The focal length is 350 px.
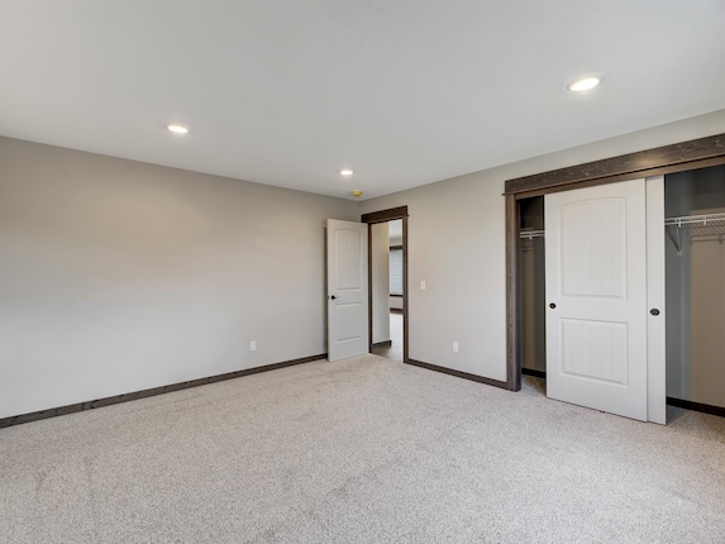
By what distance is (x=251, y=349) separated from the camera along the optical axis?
171 inches

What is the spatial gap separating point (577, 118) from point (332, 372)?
3.58m

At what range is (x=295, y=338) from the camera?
4.78m

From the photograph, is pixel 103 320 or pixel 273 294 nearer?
pixel 103 320

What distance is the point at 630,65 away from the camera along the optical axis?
1982 millimetres

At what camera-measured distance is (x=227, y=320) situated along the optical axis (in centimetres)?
415

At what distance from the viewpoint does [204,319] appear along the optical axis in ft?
13.0

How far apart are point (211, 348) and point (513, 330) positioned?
3.32 metres

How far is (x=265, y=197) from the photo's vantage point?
4500 mm

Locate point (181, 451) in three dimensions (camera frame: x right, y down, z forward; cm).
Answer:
(-128, 127, 248)

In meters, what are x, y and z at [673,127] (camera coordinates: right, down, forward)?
(2.39, -1.11, 2.75)

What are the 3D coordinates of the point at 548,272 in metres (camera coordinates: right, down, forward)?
(1.84, 0.01, 3.51)

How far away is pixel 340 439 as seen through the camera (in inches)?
104

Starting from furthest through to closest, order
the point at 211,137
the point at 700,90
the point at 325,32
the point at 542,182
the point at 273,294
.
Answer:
the point at 273,294 → the point at 542,182 → the point at 211,137 → the point at 700,90 → the point at 325,32

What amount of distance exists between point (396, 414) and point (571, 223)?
2386mm

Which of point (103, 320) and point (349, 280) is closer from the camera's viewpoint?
point (103, 320)

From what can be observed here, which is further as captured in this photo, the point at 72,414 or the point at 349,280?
the point at 349,280

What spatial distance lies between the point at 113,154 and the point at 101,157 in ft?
0.34

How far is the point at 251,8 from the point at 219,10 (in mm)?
141

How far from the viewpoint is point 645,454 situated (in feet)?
7.93

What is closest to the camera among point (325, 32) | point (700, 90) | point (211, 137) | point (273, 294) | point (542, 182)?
point (325, 32)

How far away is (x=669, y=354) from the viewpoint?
10.7 feet

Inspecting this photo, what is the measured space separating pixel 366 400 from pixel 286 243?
2312mm
